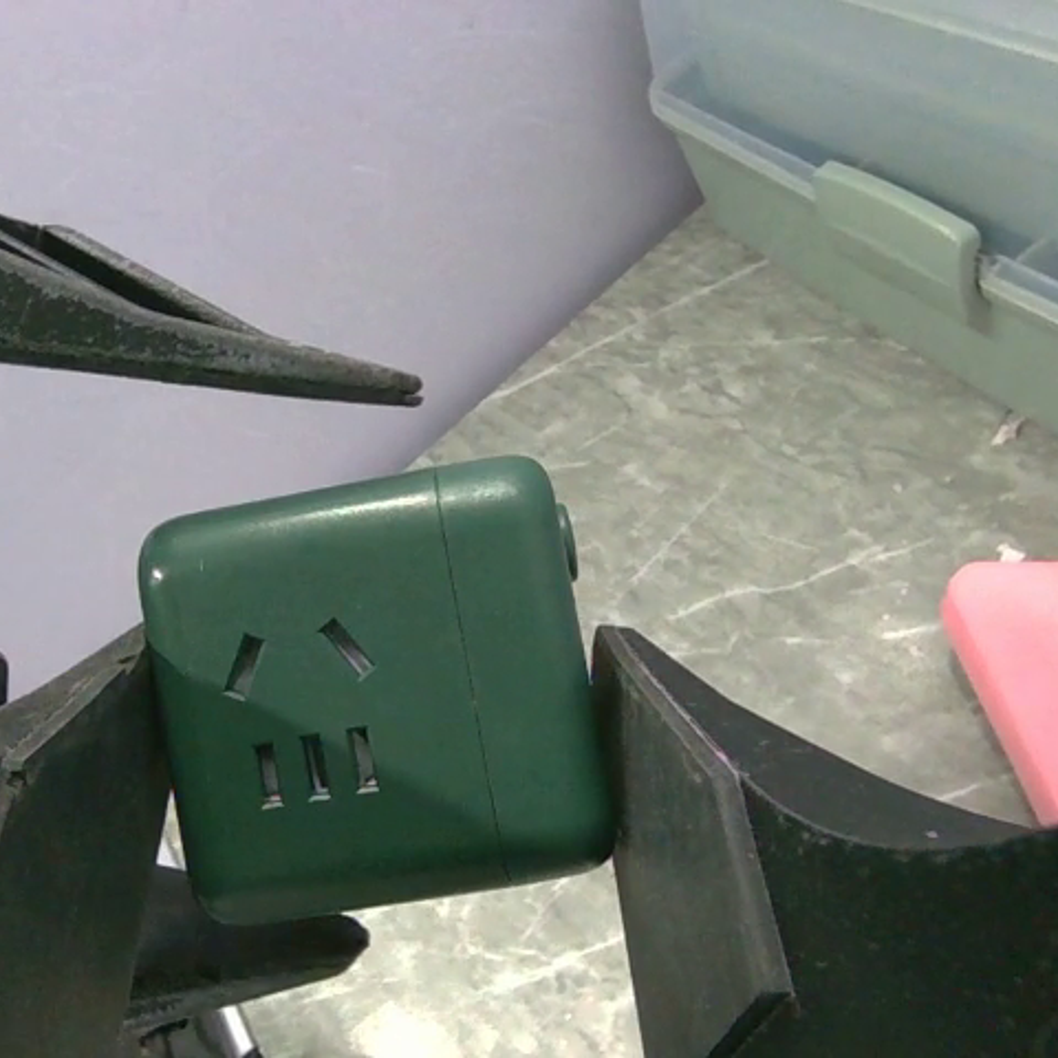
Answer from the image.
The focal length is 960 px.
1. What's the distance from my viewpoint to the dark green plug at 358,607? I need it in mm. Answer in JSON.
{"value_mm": 122}
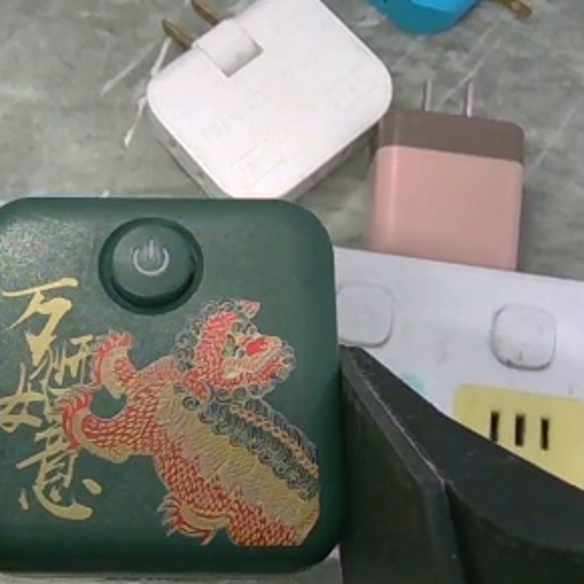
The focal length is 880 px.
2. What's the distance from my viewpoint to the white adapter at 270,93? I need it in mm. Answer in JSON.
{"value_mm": 262}
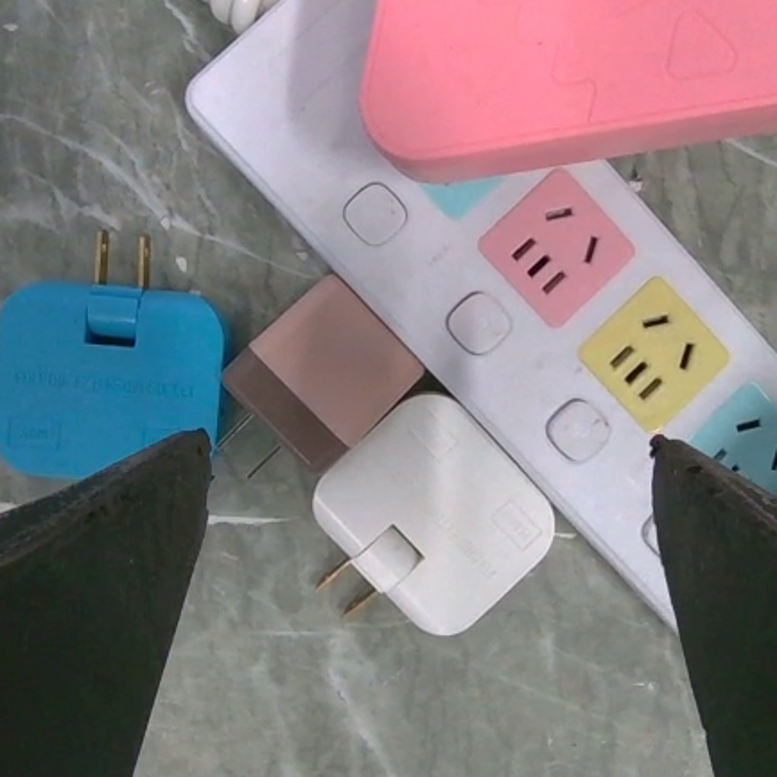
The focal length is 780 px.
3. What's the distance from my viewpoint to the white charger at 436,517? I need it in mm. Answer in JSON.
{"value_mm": 233}
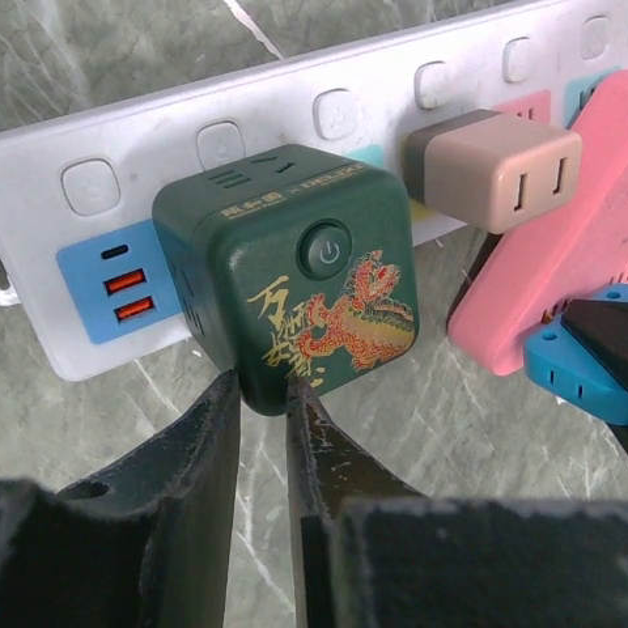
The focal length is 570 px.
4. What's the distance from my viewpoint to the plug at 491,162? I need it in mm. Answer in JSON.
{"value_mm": 173}
